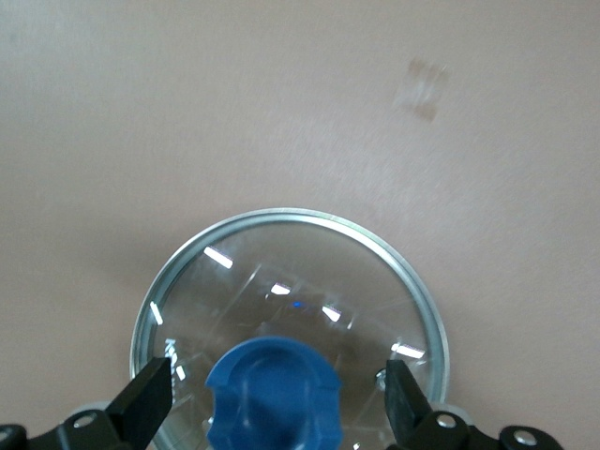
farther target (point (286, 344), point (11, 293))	Point (11, 293)
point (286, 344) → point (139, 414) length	6.1 cm
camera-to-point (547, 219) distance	19.2 cm
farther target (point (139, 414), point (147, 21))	Point (147, 21)
